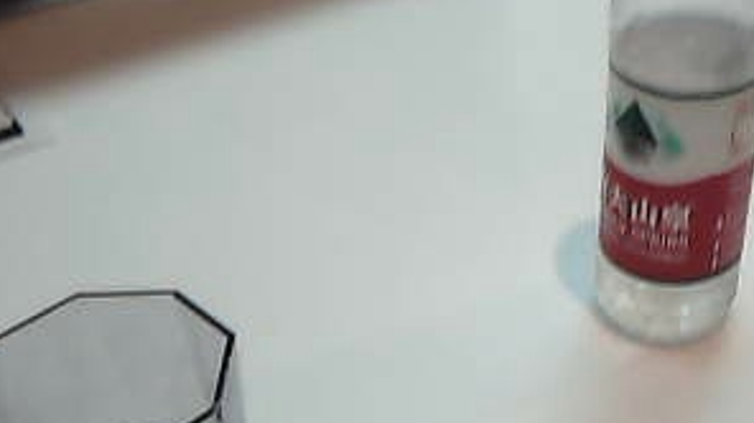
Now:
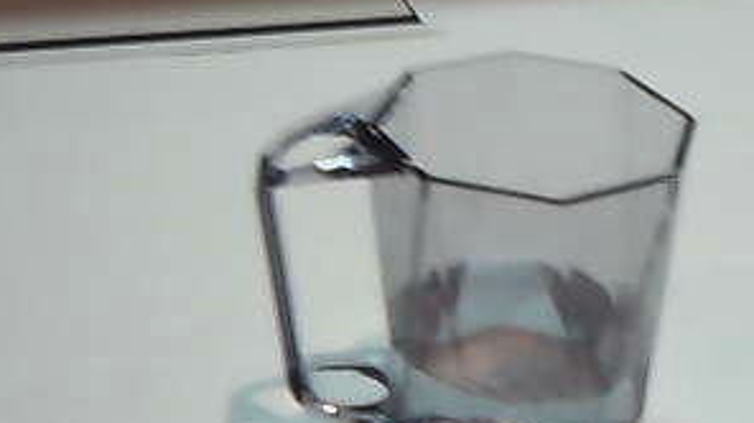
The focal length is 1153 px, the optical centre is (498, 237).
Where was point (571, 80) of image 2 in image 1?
[126, 309]
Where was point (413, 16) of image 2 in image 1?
[16, 127]
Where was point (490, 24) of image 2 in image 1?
[93, 117]
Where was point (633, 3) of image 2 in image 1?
[227, 60]
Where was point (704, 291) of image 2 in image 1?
[309, 383]
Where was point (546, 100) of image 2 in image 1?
[110, 327]
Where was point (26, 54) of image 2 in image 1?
out of view
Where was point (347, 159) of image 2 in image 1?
out of view
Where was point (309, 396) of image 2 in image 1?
out of view
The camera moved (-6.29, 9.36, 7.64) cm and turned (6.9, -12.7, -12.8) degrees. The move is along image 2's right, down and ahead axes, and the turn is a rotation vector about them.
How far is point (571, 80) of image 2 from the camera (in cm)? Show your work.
Match in image 1: (126, 309)
Lens distortion: small
Corrected for the turn = (126, 309) rotated by (-6.9, 12.7, 12.8) degrees = (368, 389)
Parallax in y = 389 − 80 = 309 px
Pixels from centre = 389 − 237 = 152 px
Depth = (focal length × move down − pixels from centre × move ahead) ÷ parallax = (1153 × 9.36 − 152 × 7.64) ÷ 309 = (10792.08 − 1161.28) ÷ 309 = 9630.8 ÷ 309 = 31.2 cm
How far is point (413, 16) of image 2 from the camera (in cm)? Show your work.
Match in image 1: (16, 127)
Lens distortion: small
Corrected for the turn = (16, 127) rotated by (-6.9, 12.7, 12.8) degrees = (314, 199)
Parallax in y = 199 − 16 = 183 px
Pixels from centre = 199 − 237 = -38 px
Depth = (focal length × move down − pixels from centre × move ahead) ÷ parallax = (1153 × 9.36 − (-38) × 7.64) ÷ 183 = (10792.08 − (-290.32)) ÷ 183 = 11082.4 ÷ 183 = 60.6 cm
